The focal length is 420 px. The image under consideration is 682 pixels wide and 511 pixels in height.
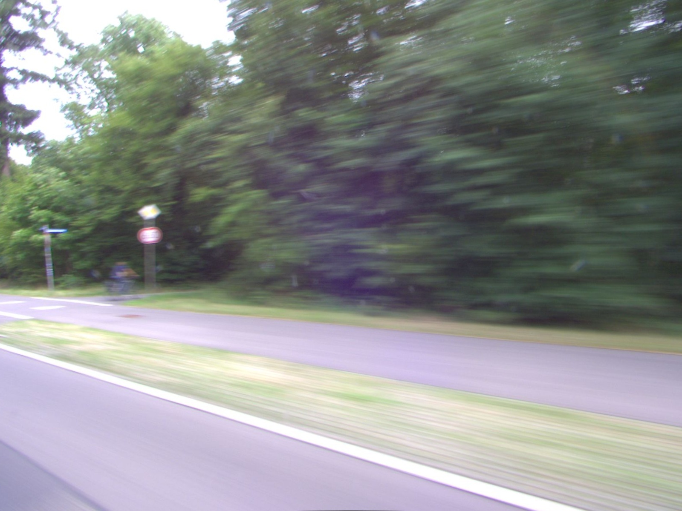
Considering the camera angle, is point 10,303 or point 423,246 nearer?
point 423,246

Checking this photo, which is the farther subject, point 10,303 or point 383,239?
point 10,303

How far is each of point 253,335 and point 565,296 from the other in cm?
646

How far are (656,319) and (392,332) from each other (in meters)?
6.18

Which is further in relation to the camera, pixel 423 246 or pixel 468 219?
pixel 468 219

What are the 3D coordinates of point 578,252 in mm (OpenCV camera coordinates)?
(4737, -60, 8250)

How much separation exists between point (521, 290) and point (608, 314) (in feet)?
6.51

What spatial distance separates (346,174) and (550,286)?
282 inches

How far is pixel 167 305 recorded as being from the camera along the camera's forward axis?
1487 centimetres

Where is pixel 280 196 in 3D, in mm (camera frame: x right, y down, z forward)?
(-2163, -2055, 15195)

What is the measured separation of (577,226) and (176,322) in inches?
393

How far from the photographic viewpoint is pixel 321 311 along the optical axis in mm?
12206

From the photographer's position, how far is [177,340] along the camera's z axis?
8505mm

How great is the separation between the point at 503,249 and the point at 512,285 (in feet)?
2.63

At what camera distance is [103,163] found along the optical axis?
24.0m

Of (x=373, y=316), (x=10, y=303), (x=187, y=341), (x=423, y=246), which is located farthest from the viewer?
(x=10, y=303)

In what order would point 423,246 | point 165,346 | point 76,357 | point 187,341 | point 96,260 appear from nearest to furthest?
point 76,357 → point 165,346 → point 187,341 → point 423,246 → point 96,260

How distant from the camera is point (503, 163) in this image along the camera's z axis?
905cm

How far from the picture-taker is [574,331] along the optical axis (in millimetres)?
8468

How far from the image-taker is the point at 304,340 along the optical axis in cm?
837

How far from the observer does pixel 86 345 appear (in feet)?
27.3

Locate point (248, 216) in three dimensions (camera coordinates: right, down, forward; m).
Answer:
(-3.00, -1.21, 13.71)

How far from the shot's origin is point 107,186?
25566 millimetres
